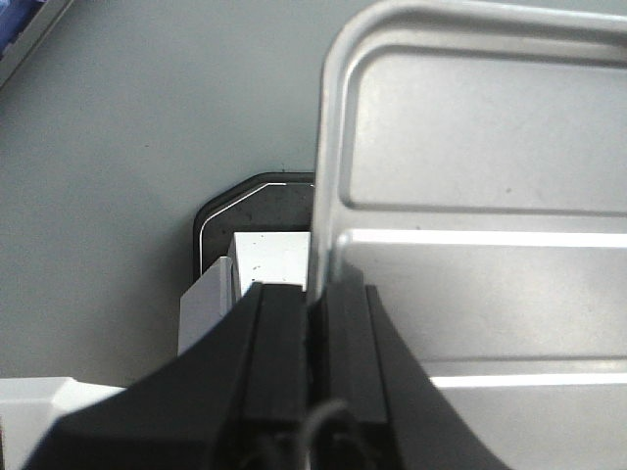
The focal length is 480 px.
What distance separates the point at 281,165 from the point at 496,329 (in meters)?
0.824

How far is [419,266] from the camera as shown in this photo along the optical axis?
0.376 ft

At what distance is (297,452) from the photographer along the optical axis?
0.247 feet

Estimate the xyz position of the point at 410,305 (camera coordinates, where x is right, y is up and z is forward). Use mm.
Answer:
(26, -22, 118)

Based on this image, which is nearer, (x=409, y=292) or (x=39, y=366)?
(x=409, y=292)

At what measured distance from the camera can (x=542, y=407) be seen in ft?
0.456

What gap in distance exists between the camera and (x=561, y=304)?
0.122m

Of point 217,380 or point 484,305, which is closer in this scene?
point 217,380

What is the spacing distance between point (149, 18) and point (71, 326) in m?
0.654

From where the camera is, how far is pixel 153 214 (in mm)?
926

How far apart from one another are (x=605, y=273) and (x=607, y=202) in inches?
0.77

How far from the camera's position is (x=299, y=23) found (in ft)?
2.965

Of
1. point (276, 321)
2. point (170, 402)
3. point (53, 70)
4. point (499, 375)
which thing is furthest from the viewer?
point (53, 70)

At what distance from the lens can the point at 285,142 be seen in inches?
37.56

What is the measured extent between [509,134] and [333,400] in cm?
7.0

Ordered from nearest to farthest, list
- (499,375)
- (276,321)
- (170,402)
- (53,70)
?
(170,402) < (276,321) < (499,375) < (53,70)

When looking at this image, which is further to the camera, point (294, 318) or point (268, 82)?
point (268, 82)

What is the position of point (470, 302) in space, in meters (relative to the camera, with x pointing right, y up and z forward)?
(0.041, -0.022, 0.119)

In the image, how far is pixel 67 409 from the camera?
338 mm

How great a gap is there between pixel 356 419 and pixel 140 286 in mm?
997

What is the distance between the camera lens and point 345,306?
10.3cm

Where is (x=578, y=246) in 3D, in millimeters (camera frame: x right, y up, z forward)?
(67, -8, 120)
